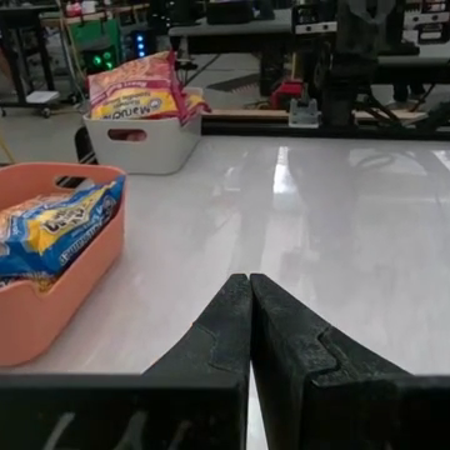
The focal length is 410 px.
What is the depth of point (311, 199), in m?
0.49
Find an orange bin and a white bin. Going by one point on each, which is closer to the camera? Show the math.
Orange bin: at (5, 323), depth ≈ 25.7 cm
White bin: at (155, 155), depth ≈ 55.8 cm
Compare the depths: 25.7 < 55.8
Closer: orange bin
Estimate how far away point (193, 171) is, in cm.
58.0
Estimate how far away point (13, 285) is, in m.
0.24
